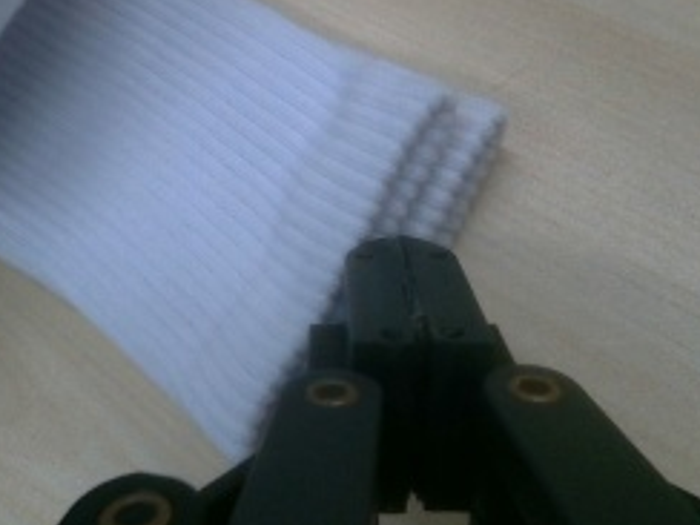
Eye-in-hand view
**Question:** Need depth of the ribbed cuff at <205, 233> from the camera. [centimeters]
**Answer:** 10.1 centimeters

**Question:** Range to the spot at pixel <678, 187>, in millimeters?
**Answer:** 111 millimeters

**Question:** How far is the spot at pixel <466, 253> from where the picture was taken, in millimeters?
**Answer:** 118 millimeters

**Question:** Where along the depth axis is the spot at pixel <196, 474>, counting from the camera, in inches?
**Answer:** 4.8 inches

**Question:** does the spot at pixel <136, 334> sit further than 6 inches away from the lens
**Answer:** No

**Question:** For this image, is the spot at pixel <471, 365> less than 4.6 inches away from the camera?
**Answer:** Yes

